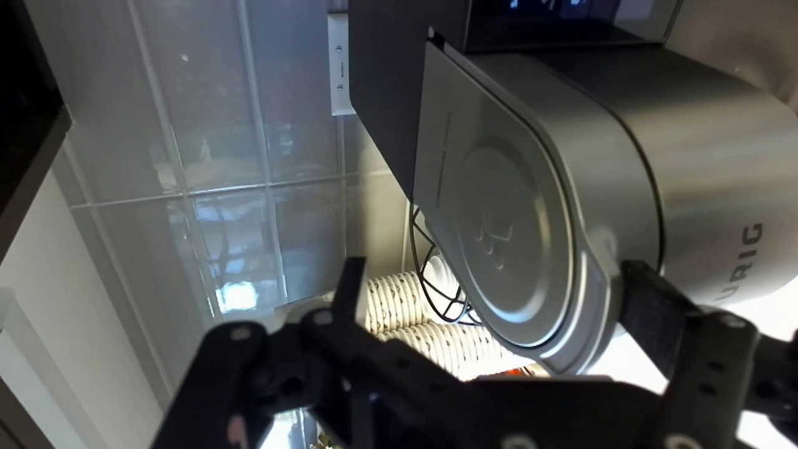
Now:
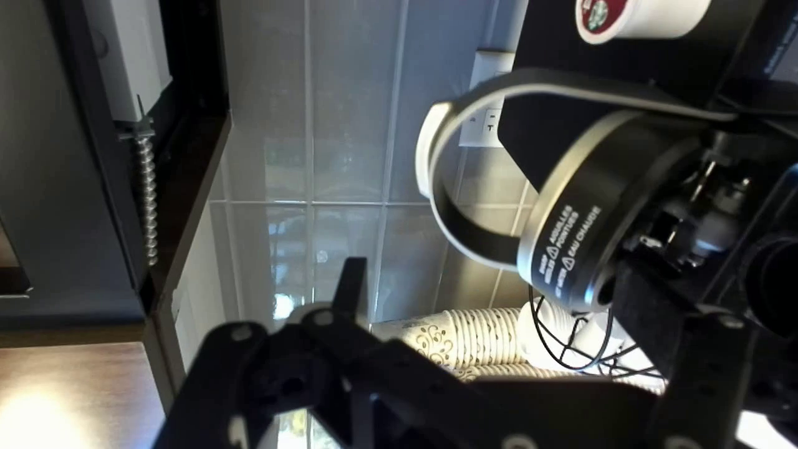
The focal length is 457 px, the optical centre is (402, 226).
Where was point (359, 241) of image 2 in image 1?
[250, 226]
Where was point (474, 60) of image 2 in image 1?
[327, 24]
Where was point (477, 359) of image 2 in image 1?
[385, 325]
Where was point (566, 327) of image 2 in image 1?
[454, 282]
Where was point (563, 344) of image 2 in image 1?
[450, 298]
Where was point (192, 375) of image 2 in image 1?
on the gripper
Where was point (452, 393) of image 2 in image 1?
on the gripper
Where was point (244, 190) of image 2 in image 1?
[107, 191]
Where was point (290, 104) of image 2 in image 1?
[135, 92]
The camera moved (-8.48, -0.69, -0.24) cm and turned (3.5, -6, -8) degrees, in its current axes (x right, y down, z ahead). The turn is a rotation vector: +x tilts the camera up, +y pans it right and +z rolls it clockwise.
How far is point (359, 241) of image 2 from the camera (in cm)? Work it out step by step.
Match in image 1: (250, 226)
Lens distortion: small
Without the rotation = (250, 226) rotated by (-3.5, 6, 8) degrees = (301, 236)
Parallax in x = 301 − 359 = -58 px
Pixels from centre = 301 − 402 = -101 px
Depth = (focal length × move right − pixels from centre × move ahead) ÷ parallax = (457 × (-8.48) − (-101) × (-0.24)) ÷ (-58) = (-3875.36 − 24.24) ÷ (-58) = -3899.6 ÷ (-58) = 67.2 cm
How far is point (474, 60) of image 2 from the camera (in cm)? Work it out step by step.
Match in image 1: (327, 24)
Lens distortion: small
Without the rotation = (327, 24) rotated by (-3.5, 6, 8) degrees = (402, 53)
Parallax in x = 402 − 474 = -72 px
Pixels from centre = 402 − 402 = 0 px
Depth = (focal length × move right − pixels from centre × move ahead) ÷ parallax = (457 × (-8.48) − 0 × (-0.24)) ÷ (-72) = (-3875.36 − 0) ÷ (-72) = -3875.36 ÷ (-72) = 53.8 cm
